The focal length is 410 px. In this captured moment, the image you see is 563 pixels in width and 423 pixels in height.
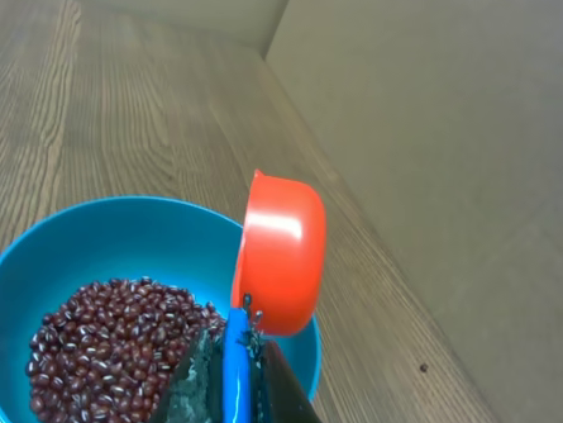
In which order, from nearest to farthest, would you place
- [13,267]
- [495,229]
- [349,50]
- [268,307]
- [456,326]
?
[268,307]
[13,267]
[495,229]
[456,326]
[349,50]

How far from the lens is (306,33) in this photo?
29.80 inches

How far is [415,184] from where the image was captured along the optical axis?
49.1 cm

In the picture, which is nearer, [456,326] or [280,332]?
[280,332]

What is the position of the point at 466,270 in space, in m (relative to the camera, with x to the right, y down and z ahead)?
(0.181, 0.058, 0.421)

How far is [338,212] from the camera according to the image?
0.544 meters

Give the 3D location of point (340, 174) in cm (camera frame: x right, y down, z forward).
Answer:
(8.8, -5.6, 62.6)

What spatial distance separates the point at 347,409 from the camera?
32.3 centimetres

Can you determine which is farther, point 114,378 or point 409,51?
point 409,51

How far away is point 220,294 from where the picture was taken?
0.940ft

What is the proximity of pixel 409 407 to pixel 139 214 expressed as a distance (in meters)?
0.268

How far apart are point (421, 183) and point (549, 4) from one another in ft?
0.645

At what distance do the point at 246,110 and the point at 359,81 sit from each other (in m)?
0.188

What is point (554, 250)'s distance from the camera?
0.350 metres

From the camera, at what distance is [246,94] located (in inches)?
28.99

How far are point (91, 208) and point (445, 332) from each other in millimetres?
365

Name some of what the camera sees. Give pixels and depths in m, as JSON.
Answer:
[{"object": "orange-red scoop", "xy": [286, 248], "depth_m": 0.142}]

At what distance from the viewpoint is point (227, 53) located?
0.867 metres
